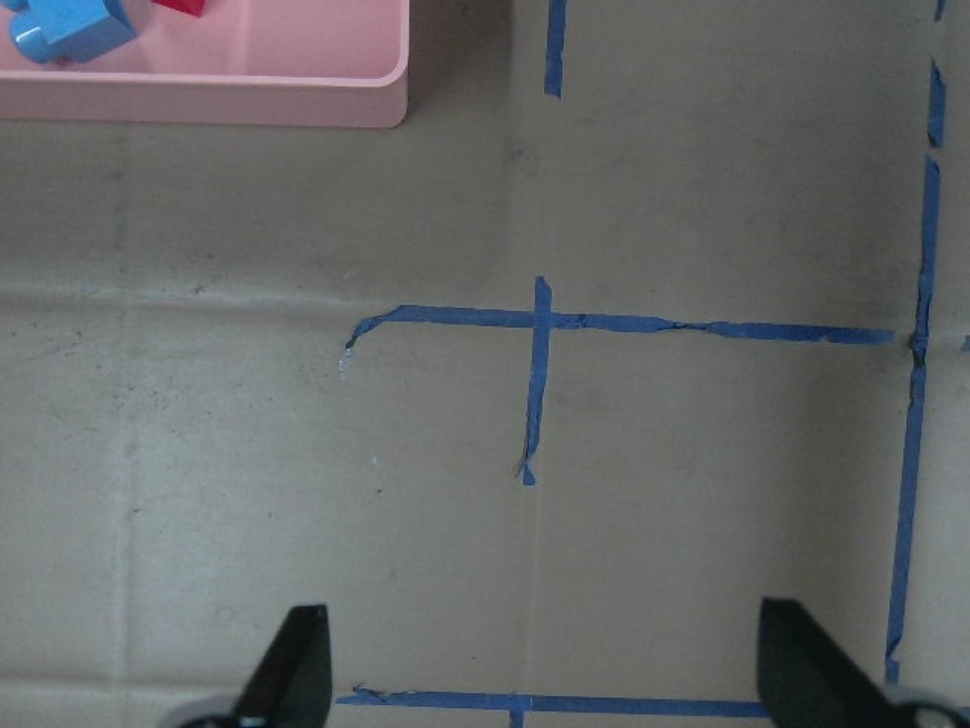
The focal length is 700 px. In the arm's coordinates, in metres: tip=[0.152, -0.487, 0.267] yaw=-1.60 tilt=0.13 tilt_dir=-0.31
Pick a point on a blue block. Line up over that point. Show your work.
Blue block: at (79, 31)
Going straight down, the gripper lands at: (494, 464)
Error right in the image ≈ -0.220 m
Error up in the image ≈ 0.245 m
Image right, in the arm's axes = (cos(yaw), sin(yaw)) = (cos(-1.60), sin(-1.60)) = (-0.029, -1.000)
Image up, in the arm's axes = (-sin(yaw), cos(yaw)) = (1.000, -0.029)
Move = error right * image right + error up * image up = -0.220 * (-0.029, -1.000) + 0.245 * (1.000, -0.029) = (0.251, 0.213) m
New position = tip + move = (0.152, -0.487) + (0.251, 0.213) = (0.403, -0.274) m
Length of the move = sqrt(0.251^2 + 0.213^2) = 0.329 m
Already lined up (within 0.02 m)? 0.329 >= 0.02, so no
